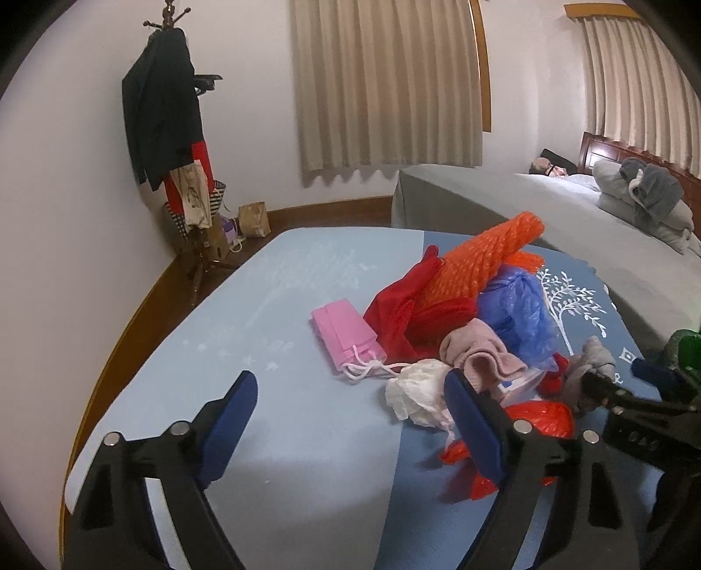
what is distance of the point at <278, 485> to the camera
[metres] 0.137m or so.
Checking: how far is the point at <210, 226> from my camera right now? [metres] About 1.214m from the camera.
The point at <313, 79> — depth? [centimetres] It's about 142.8cm away.
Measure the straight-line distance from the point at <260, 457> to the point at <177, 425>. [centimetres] About 11.2cm, straight-line.
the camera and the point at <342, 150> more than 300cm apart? No.
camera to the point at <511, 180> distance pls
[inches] About 48.3in from the camera.
